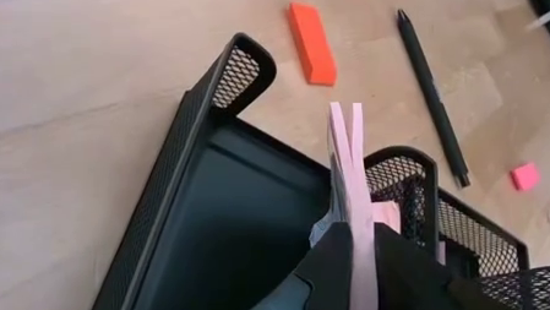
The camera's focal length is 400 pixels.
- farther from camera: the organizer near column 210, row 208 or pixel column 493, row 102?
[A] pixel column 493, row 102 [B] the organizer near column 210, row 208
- [A] pixel column 493, row 102
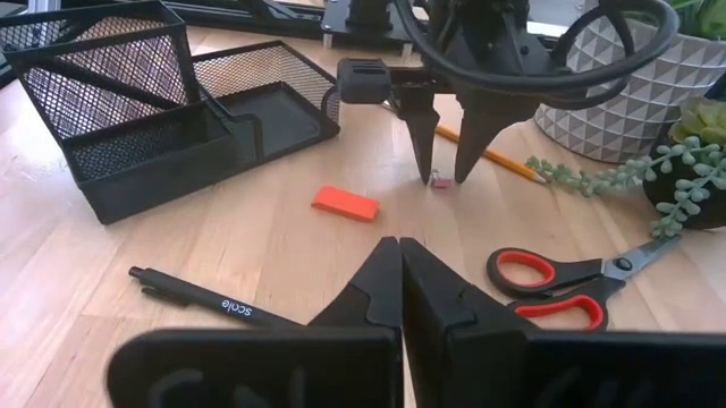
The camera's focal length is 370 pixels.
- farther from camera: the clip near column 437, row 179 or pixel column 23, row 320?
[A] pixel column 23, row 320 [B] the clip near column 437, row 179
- [B] the clip near column 437, row 179
